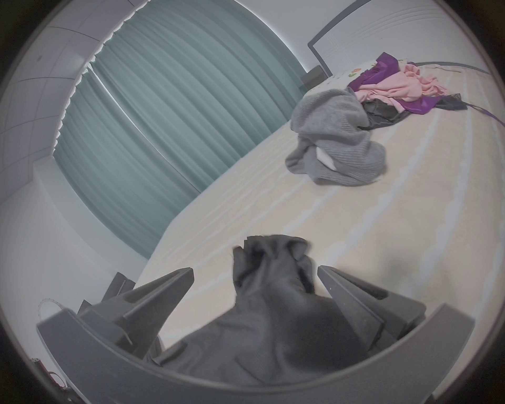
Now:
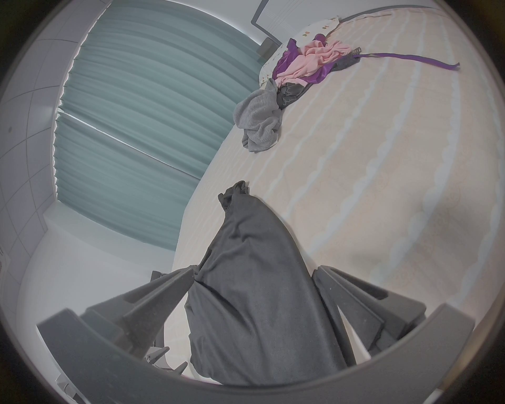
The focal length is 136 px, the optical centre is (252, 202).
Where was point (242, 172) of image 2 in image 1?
[283, 211]
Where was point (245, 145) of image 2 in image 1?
[292, 166]
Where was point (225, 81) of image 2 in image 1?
[261, 97]
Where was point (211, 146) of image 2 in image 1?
[224, 162]
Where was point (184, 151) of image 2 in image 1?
[193, 157]
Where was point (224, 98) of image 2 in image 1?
[255, 114]
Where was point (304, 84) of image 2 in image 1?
[400, 109]
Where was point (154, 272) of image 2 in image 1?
[118, 274]
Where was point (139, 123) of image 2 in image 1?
[158, 109]
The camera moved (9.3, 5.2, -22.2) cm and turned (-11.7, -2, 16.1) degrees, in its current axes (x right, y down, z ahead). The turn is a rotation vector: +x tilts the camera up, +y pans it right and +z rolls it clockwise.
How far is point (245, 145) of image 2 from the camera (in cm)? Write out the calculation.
Same point in image 1: (292, 166)
Lens distortion: small
With the camera's turn undone = (292, 166) rotated by (11.7, 2, -16.1) degrees = (284, 122)
Disparity in x = 284 - 245 = 39 px
Pixels from centre = 284 - 252 = 32 px
Depth = (focal length * move right - pixels from centre * move ahead) / disparity = (136 * 9.3 - 32 * (-22.2)) / 39 = (1264.8 - (-710.4)) / 39 = 1975.2 / 39 = 50.6 cm
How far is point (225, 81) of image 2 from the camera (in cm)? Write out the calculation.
Same point in image 1: (261, 97)
Lens distortion: too large to triangulate
Depth by eye: about 111.6 cm
